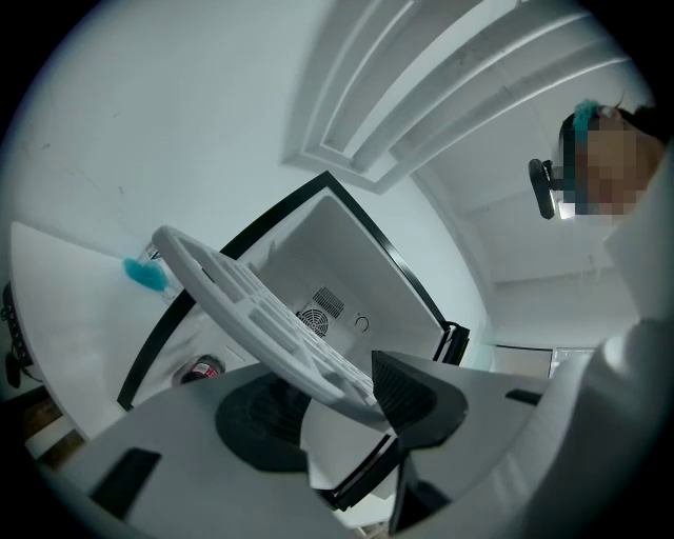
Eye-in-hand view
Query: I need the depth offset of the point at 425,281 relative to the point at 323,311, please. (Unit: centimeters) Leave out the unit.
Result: 72.8
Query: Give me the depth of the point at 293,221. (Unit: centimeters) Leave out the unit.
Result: 20.4
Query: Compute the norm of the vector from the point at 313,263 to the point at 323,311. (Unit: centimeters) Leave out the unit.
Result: 12.8
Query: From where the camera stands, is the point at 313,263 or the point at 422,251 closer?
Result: point at 313,263
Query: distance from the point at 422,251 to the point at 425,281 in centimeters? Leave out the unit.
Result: 24.5
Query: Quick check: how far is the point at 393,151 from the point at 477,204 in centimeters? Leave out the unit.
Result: 119.3
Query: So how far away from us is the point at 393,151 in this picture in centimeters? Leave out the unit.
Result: 127.7
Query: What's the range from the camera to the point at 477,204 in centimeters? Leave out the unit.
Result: 145.2
